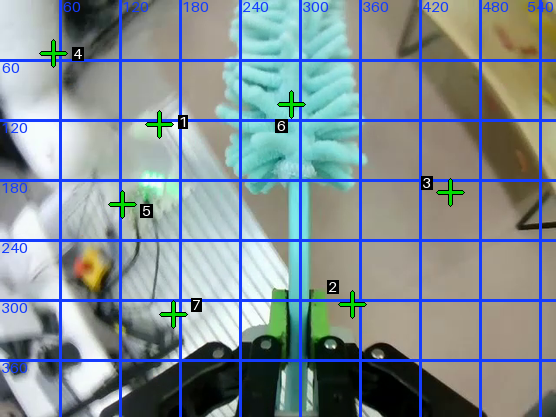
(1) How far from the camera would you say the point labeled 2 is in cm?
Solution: about 50.8 cm
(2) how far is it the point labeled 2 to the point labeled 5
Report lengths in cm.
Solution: about 54.1 cm
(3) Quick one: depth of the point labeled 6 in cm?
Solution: about 12.9 cm
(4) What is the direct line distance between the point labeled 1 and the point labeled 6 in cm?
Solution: about 70.5 cm
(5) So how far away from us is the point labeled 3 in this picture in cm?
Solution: about 48.9 cm
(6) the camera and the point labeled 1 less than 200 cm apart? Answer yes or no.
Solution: yes
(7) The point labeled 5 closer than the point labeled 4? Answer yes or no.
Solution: no
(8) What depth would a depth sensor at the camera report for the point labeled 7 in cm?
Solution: about 71.0 cm
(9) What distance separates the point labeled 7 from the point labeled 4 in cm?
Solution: about 61.5 cm
